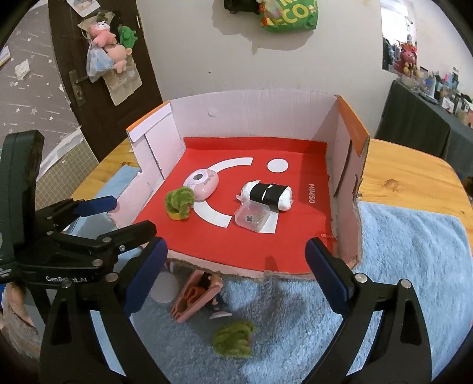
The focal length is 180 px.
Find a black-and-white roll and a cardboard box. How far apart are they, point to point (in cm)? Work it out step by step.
Black-and-white roll: at (273, 195), depth ~ 20.3 cm
Cardboard box: at (301, 115), depth ~ 23.7 cm
Difference across the image ~ 12.5 cm
Depth difference = 23.7 - 20.3 = 3.4 cm
Distance = sqrt(difference across the image**2 + depth difference**2) = sqrt(12.5**2 + 3.4**2) = 13.0 cm
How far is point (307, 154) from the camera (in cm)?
27.3
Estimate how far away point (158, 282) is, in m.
0.161
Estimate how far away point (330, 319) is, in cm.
11.6
